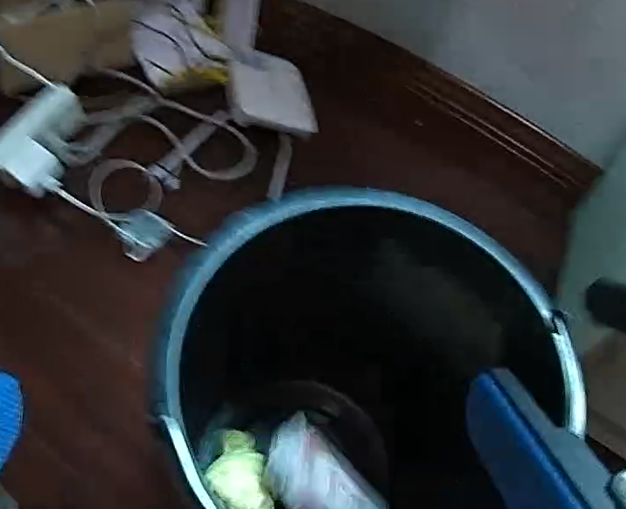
Question: camera distance: the floor near <47, 306> less than the flat white router near <273, 101>?
A) Yes
B) No
Answer: A

Question: So how far is the flat white router near <273, 101> from the floor near <47, 306>?
A) 0.388 m
B) 0.171 m
C) 0.114 m
D) 0.258 m
Answer: A

Question: Estimate how far from the lens the white power adapter near <30, 145> is.
A) 0.941 m
B) 1.669 m
C) 0.299 m
D) 0.530 m
Answer: D

Question: Depth comparison between the spot at <3, 170> and the spot at <81, 101>: which is farther?
A) the spot at <3, 170>
B) the spot at <81, 101>
Answer: B

Question: What's the camera depth reading for the spot at <107, 493>?
A) 0.412 m
B) 0.204 m
C) 0.102 m
Answer: A

Question: At what distance from the camera does the spot at <358, 90> appear?
A) 0.793 m
B) 0.377 m
C) 1.666 m
D) 0.179 m
Answer: A

